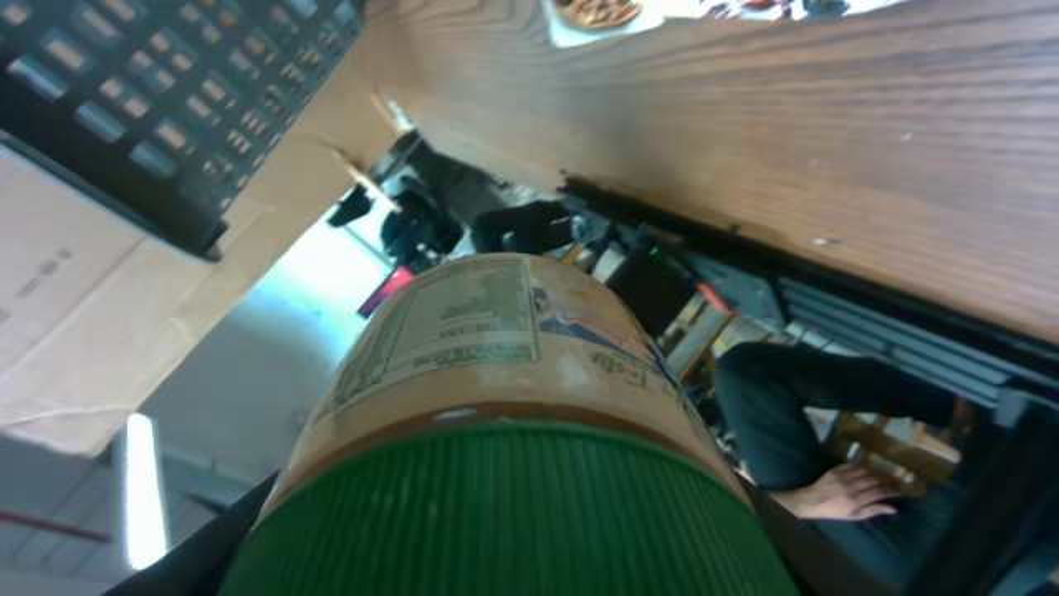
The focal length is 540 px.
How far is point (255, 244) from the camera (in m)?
0.85
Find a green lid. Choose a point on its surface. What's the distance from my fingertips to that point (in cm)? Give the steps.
Where the fingertips would meet: pixel (523, 493), depth ≈ 9.5 cm
Green lid: pixel (513, 505), depth ≈ 5.5 cm
Forward = object depth − fingertip depth = 5.5 − 9.5 = -4.0 cm
Right of the fingertips ≈ -0.1 cm
Down from the fingertips ≈ -1.3 cm
Distance = √(forward² + right² + down²) = √((-4.0)² + (-0.1)² + (-1.3)²) = 4.2 cm
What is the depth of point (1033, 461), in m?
0.29
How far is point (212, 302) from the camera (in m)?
0.86
